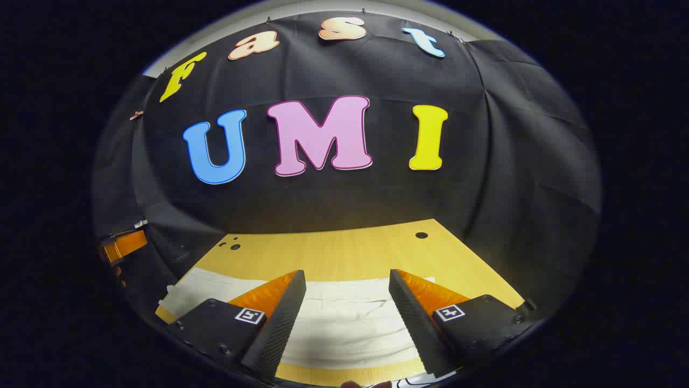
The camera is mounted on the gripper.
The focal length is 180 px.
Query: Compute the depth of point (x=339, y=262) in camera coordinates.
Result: 24.2 inches
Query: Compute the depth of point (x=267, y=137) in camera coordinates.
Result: 24.4 inches
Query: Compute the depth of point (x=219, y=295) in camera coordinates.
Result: 16.5 inches
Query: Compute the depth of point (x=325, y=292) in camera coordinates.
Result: 18.2 inches
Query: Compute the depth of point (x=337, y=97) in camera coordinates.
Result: 22.6 inches
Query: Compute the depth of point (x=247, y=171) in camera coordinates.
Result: 26.5 inches
